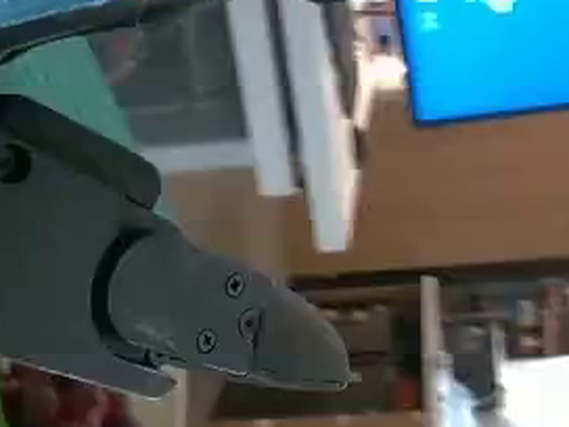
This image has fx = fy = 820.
the point at (390, 373) observed depth (m):
2.79
the point at (15, 74) → the point at (503, 229) length (m):
2.82
the point at (329, 19) camera distance (m):
1.35
farther object (the point at (15, 74) | the point at (478, 68)):
point at (478, 68)
